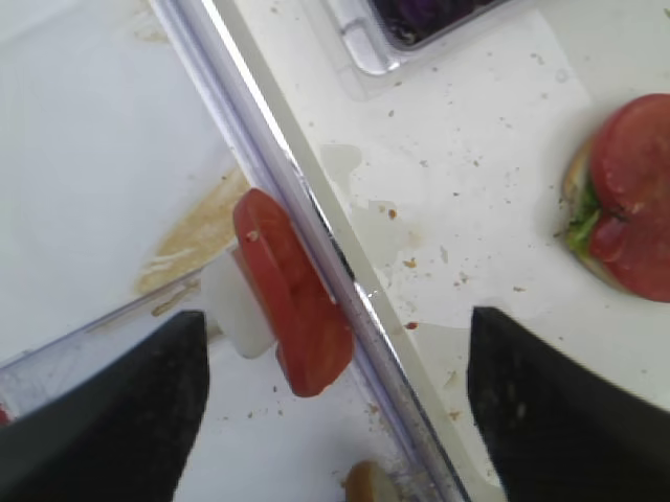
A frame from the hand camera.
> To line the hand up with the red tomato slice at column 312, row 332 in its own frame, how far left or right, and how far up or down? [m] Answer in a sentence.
To line the gripper up with the red tomato slice at column 312, row 332 in its own frame, it should move 0.010 m left and 0.044 m down.
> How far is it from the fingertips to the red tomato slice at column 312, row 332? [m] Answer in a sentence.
The red tomato slice at column 312, row 332 lies roughly 0.087 m from the fingertips.
